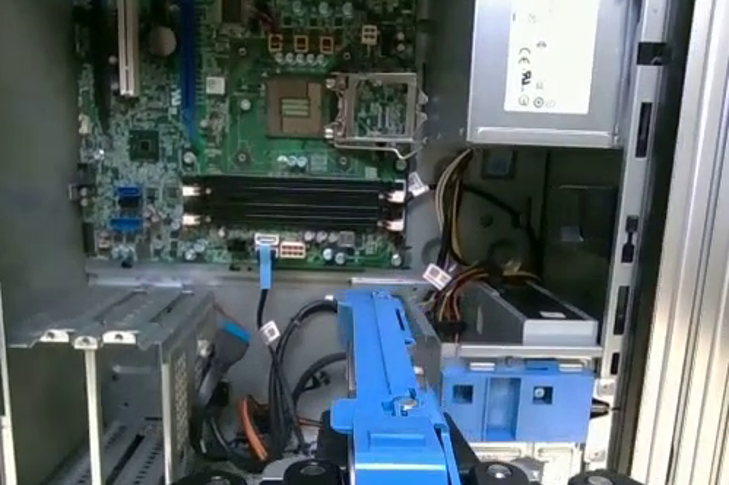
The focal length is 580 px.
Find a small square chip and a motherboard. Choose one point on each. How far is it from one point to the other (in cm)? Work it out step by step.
Small square chip: at (143, 140), depth ≈ 42.2 cm
Motherboard: at (253, 98), depth ≈ 42.0 cm
Gap across the image ≈ 8.6 cm
Depth gap = 42.2 − 42.0 = 0.2 cm
Distance = √(gap across the image² + depth gap²) = √(8.6² + 0.2²) = 8.6 cm
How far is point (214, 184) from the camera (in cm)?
42.5
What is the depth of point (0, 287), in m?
0.288
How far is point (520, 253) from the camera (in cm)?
45.6
